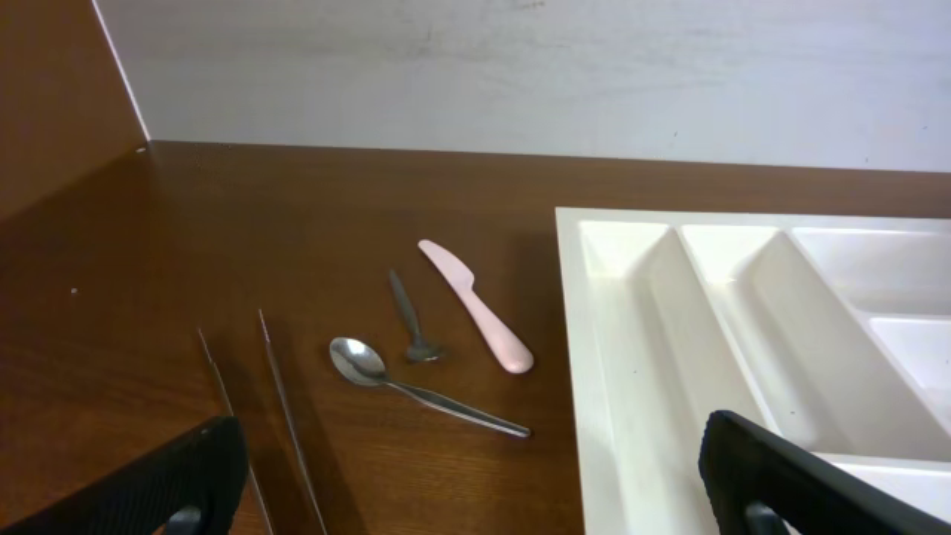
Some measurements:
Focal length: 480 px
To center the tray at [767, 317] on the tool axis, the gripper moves 22 cm to the right and 12 cm down.
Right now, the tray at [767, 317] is 35 cm from the gripper tips.
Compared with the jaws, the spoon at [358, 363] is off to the left.
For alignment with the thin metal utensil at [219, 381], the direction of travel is left.
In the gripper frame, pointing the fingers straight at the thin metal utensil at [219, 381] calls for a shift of 17 cm to the left and 13 cm down.
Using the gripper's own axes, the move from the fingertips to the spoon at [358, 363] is 8 cm to the left, 13 cm down and 19 cm forward.
